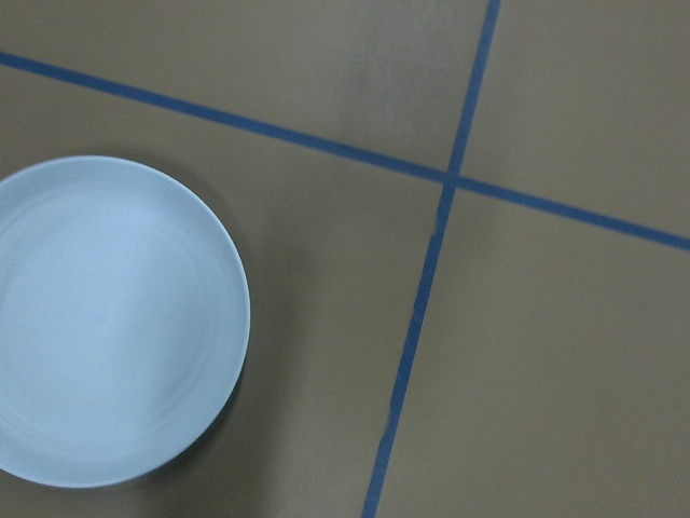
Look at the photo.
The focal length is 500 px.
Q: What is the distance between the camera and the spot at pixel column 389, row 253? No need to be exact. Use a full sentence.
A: The distance between the lens and the spot at pixel column 389, row 253 is 389 mm.
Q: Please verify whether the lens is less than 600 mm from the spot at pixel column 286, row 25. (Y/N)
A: Y
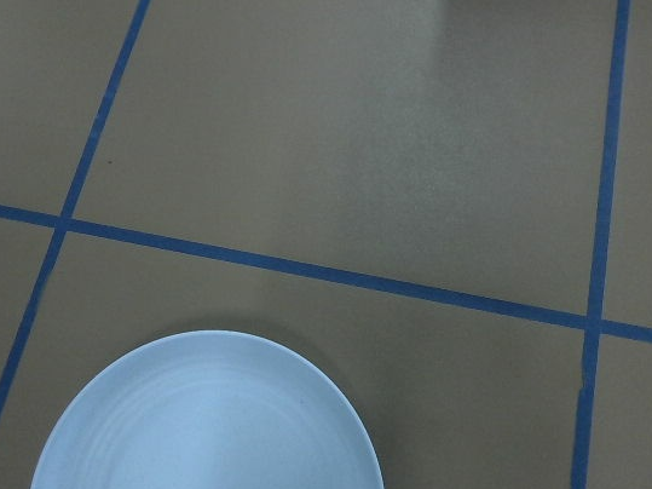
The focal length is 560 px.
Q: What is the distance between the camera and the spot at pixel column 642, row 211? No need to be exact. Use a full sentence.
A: The distance between the lens and the spot at pixel column 642, row 211 is 413 mm.
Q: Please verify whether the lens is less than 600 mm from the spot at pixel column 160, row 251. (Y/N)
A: Y
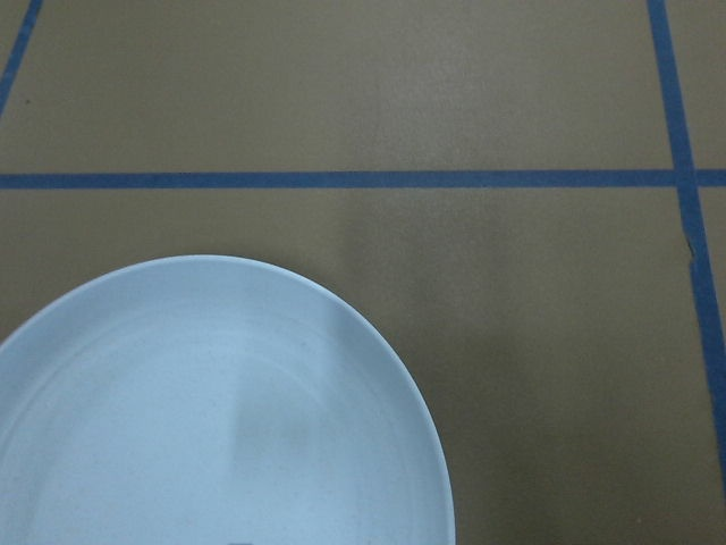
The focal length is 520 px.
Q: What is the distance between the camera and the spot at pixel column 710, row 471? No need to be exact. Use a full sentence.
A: The distance between the lens and the spot at pixel column 710, row 471 is 218 mm.
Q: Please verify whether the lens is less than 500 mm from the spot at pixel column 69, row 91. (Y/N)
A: Y
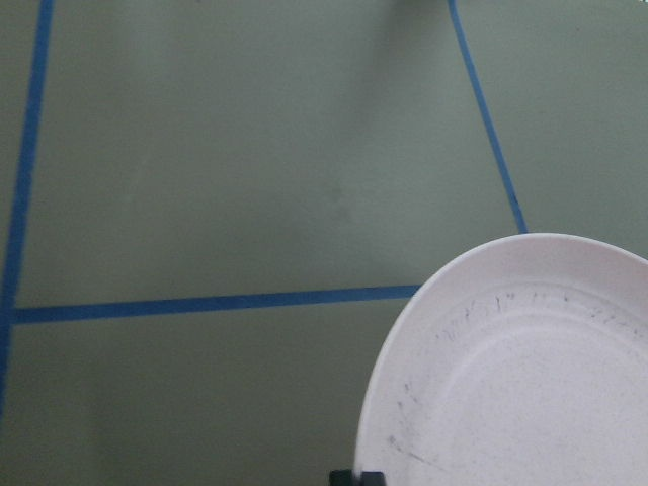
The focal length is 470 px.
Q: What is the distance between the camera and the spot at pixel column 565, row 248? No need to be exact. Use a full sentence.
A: The distance between the lens and the spot at pixel column 565, row 248 is 223 mm.
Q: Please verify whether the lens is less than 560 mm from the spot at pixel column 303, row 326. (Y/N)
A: Y
